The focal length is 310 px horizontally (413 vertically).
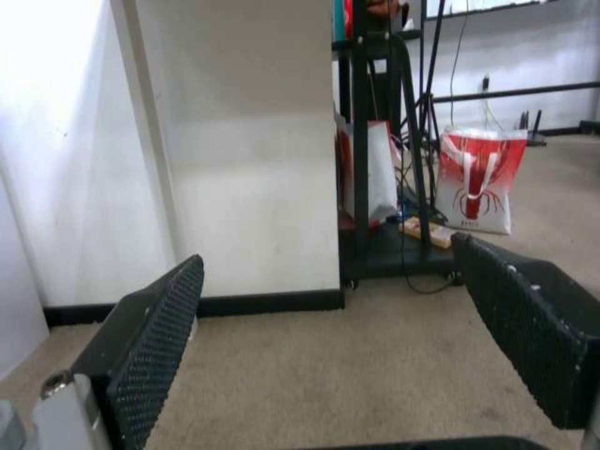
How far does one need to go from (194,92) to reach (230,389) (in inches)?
21.79

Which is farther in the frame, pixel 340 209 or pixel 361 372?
pixel 340 209

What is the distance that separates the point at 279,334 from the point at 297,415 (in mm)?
234

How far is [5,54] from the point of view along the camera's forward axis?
0.756 meters

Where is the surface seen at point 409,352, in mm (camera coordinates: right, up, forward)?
(269, -222, 757)

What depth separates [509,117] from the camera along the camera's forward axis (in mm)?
2746

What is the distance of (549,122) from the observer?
275.4 centimetres

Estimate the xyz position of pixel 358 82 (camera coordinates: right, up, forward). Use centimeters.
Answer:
(16.5, 32.1, 86.3)

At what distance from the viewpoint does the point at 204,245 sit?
0.882 m

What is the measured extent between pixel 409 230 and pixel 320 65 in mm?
583

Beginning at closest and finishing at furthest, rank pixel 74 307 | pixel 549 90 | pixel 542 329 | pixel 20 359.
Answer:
pixel 542 329 → pixel 20 359 → pixel 74 307 → pixel 549 90

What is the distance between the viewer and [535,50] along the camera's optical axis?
8.582ft

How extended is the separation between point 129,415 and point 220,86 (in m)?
0.771

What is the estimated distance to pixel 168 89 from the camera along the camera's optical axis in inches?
30.09

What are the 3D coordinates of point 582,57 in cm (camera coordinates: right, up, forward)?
(244.4, 114.6, 261.3)

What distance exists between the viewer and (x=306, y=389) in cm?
69.3

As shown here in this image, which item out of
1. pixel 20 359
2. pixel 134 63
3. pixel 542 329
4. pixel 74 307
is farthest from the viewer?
pixel 74 307

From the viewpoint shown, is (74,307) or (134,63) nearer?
(134,63)

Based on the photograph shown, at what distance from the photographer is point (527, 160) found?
217.5 centimetres

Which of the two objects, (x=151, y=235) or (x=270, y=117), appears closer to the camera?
(x=270, y=117)

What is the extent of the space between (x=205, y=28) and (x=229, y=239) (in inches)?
16.25

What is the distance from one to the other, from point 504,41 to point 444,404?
2886mm

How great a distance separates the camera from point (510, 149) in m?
1.159
